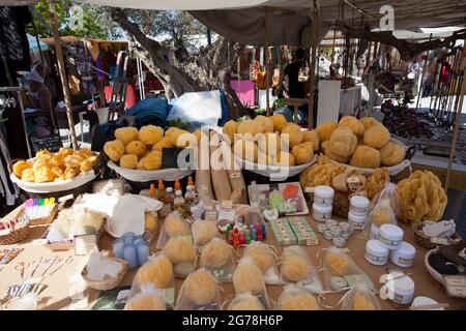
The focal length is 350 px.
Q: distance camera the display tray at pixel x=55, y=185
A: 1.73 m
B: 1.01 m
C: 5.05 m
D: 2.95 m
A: A
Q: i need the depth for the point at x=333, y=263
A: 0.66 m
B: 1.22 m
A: B
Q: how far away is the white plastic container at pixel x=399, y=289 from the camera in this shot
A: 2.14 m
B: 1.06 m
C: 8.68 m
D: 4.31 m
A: B
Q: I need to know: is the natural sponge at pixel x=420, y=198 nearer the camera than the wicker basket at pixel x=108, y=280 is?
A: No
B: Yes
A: A
